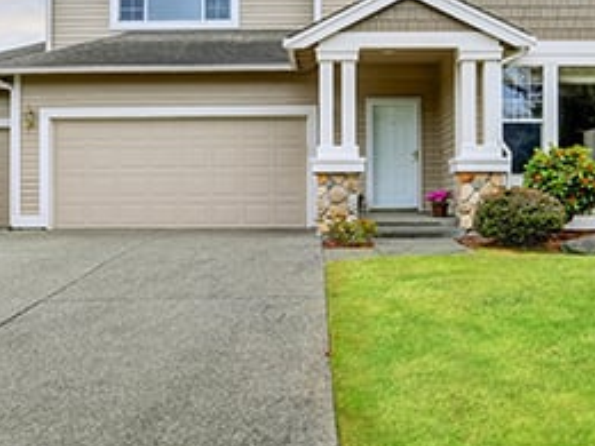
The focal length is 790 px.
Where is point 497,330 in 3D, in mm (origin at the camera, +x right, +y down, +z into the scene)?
(1576, 832, 6175)

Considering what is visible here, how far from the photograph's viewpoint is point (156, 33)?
16866 mm

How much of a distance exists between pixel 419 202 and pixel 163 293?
826 centimetres

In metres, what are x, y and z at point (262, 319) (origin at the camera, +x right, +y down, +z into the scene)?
(-0.30, 0.82, 6.92)

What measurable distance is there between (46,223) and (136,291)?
25.1ft

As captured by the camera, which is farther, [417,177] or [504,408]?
[417,177]

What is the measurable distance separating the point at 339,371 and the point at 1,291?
4454 mm

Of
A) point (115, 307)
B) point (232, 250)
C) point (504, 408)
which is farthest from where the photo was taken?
point (232, 250)

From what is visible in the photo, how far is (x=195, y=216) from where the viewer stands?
49.3ft

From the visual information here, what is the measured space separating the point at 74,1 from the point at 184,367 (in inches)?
519

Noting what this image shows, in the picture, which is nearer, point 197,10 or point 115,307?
point 115,307

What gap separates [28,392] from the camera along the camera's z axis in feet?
17.2

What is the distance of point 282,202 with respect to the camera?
14952 mm

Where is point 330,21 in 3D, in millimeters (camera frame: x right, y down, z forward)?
(529, -3143, 12069)

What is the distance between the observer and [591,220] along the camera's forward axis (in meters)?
13.1

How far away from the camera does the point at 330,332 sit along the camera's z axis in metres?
6.39

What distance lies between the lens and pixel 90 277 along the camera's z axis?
358 inches

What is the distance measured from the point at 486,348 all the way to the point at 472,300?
1326 mm

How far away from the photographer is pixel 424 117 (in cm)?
1521

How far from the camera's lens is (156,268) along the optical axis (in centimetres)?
965

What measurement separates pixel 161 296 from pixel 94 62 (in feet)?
26.3

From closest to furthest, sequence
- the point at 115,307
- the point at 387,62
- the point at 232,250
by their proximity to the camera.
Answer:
1. the point at 115,307
2. the point at 232,250
3. the point at 387,62

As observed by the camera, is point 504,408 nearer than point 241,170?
Yes
